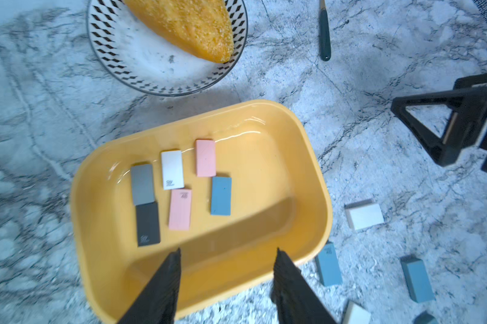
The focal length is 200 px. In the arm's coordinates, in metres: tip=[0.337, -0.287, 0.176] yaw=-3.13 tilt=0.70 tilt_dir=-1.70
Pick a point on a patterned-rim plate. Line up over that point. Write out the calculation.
Patterned-rim plate: pixel (103, 51)
Spot straight below the gripper: (209, 220)
Error right in the image ≈ -0.134 m
Error up in the image ≈ 0.193 m
Image right, in the arm's axes = (cos(yaw), sin(yaw)) = (cos(-3.13), sin(-3.13)) = (-1.000, -0.012)
Image up, in the arm's axes = (-sin(yaw), cos(yaw)) = (0.012, -1.000)
Move = error right × image right + error up × image up = -0.134 × (-1.000, -0.012) + 0.193 × (0.012, -1.000) = (0.136, -0.191) m
Target = tip + move = (0.337, -0.287) + (0.136, -0.191) = (0.473, -0.478) m
Length of the move = √(0.136² + (-0.191)²) = 0.234 m
Lined up to begin with (within 0.02 m)? 0.234 ≥ 0.02, so no
